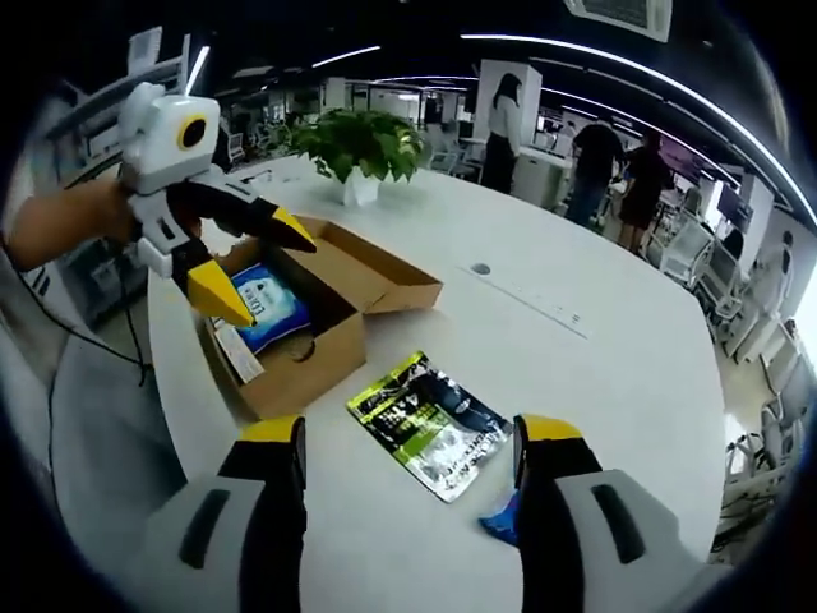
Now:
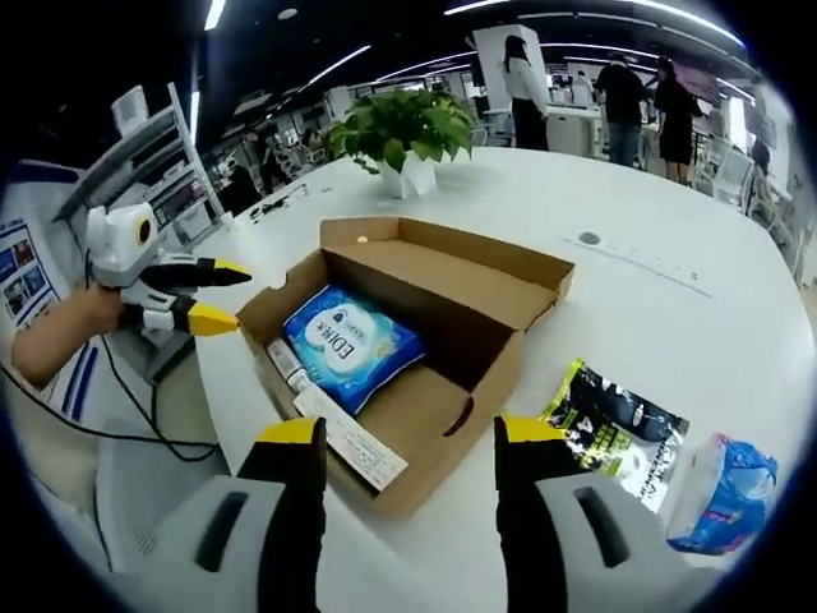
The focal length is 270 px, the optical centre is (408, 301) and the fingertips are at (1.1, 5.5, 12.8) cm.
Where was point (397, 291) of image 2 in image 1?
[301, 275]
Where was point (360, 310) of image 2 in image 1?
[276, 285]
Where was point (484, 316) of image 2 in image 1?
[342, 298]
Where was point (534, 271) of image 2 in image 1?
[398, 276]
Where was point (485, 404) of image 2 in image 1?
[331, 357]
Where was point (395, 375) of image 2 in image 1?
[286, 334]
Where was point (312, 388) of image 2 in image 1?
[229, 328]
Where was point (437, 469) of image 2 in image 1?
[290, 389]
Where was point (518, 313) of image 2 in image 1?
[365, 299]
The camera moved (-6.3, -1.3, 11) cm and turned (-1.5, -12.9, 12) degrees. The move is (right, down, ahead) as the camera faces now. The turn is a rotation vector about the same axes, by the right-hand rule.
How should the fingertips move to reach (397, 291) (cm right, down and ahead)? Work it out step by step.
Same point in image 1: (301, 275)
Lens distortion: too large to triangulate
Depth by eye ≈ 27.3 cm
Right of the camera = (x − centre x) × depth / focal length = (397 − 408) × 27.3 / 270 = -1.1 cm
Down from the camera = (y − centre y) × depth / focal length = (291 − 301) × 27.3 / 270 = -1.0 cm
Offset = (right, down, depth) − fingertips = (-1.1, -1.0, 27.3) − (1.1, 5.5, 12.8) = (-2.2, -6.5, 14.5) cm
Would closing now pinch that exact spot? no
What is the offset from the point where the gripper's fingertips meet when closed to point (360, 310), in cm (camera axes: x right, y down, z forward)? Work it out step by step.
Same point in image 1: (276, 285)
Lens distortion: too large to triangulate
Depth by eye ≈ 32.1 cm
Right of the camera = (x − centre x) × depth / focal length = (360 − 408) × 32.1 / 270 = -5.7 cm
Down from the camera = (y − centre y) × depth / focal length = (310 − 301) × 32.1 / 270 = 1.1 cm
Offset = (right, down, depth) − fingertips = (-5.7, 1.1, 32.1) − (1.1, 5.5, 12.8) = (-6.8, -4.4, 19.3) cm
Would closing now pinch that exact spot? no
